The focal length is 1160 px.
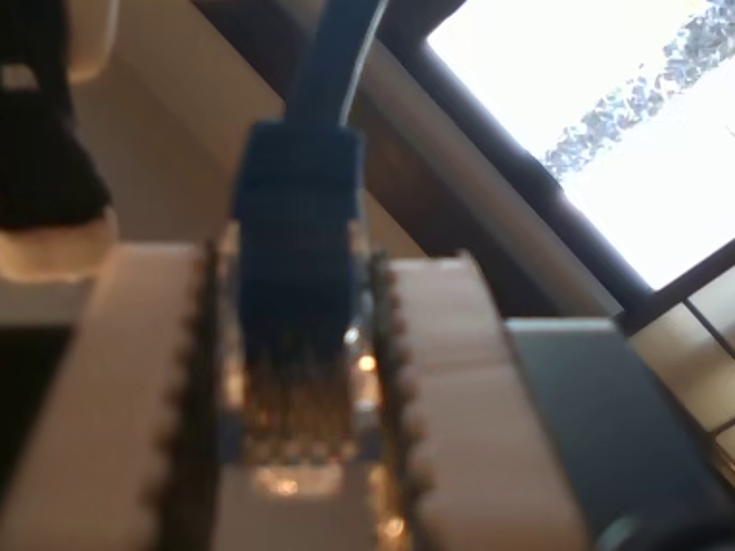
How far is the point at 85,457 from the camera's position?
0.293ft

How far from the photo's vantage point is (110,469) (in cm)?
8.8

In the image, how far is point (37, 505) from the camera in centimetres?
8.3

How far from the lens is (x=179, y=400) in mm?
98

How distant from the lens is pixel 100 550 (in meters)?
0.08

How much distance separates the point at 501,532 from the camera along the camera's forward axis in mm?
83

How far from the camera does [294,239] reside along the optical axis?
13.2cm

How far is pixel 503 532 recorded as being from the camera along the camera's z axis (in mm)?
83
